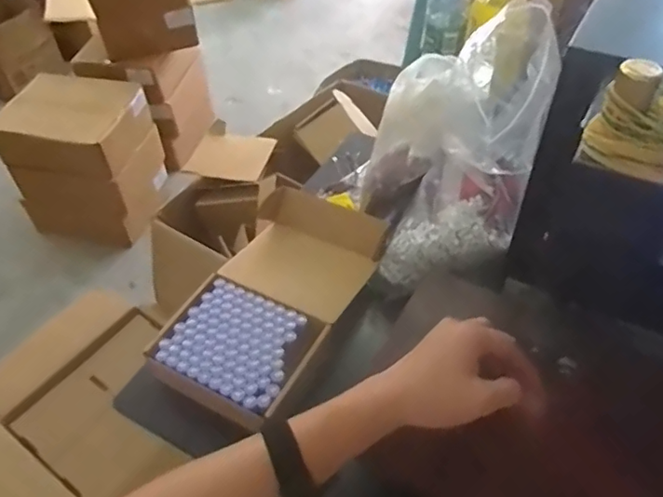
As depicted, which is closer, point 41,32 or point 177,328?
point 177,328

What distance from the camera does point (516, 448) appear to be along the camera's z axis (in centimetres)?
49.8

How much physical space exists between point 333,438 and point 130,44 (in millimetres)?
1622

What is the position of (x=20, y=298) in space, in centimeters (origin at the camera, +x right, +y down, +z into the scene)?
(-86.0, 13.8, 158.5)

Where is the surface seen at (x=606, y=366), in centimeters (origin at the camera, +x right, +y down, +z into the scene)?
(26.1, 11.2, 54.3)

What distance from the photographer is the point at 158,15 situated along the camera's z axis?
1668mm

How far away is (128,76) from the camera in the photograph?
1.72 metres

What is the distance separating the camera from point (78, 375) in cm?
116.0

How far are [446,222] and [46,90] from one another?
1.37 metres

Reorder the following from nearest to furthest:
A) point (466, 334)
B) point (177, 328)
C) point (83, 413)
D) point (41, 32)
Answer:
1. point (466, 334)
2. point (177, 328)
3. point (83, 413)
4. point (41, 32)

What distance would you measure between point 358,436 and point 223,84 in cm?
226.0

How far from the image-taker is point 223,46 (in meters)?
2.60

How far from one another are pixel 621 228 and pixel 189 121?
1594mm

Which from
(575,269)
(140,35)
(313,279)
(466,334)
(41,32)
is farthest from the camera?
(41,32)

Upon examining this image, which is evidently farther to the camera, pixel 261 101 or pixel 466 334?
pixel 261 101

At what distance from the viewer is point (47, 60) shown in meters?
2.21

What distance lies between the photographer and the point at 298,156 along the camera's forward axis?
141.6 cm

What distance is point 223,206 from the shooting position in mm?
1250

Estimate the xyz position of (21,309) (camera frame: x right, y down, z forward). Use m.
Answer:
(-0.853, 0.168, 1.576)

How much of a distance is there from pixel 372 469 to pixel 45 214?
1.55 metres

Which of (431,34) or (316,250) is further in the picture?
(431,34)

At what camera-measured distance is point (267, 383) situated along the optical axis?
600 mm

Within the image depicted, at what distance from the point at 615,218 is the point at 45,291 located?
1.51m
